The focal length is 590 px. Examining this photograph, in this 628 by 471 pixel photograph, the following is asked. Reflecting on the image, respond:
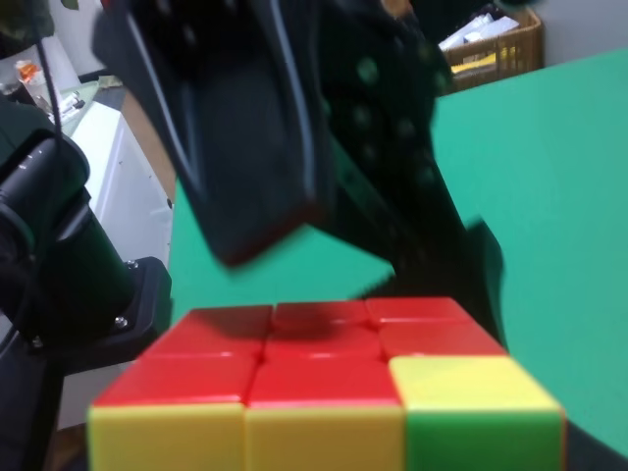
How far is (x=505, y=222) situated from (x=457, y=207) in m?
0.050

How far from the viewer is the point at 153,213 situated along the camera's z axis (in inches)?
70.41

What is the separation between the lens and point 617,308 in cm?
42.8

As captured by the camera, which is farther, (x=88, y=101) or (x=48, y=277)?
(x=88, y=101)

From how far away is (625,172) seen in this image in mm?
547

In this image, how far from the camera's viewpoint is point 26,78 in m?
1.587

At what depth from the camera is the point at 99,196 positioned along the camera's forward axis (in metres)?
1.409

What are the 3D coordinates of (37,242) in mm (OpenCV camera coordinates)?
(-187, 2, 407)

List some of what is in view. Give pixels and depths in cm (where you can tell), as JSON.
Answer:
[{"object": "wicker basket", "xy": [501, 39], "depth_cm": 127.6}, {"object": "cube", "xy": [324, 384]}]

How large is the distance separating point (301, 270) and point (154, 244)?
1.230 metres

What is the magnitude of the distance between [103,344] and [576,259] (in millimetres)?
387

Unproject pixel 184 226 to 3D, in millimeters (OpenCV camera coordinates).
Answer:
(-140, -16, 654)

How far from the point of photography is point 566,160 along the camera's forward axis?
1.881 ft

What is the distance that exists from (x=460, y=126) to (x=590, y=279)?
0.260 m

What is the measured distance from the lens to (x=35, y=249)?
40.9 centimetres

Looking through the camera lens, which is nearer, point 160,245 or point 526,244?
point 526,244

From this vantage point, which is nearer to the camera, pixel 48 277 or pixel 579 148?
pixel 48 277

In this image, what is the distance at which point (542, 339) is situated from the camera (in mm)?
428
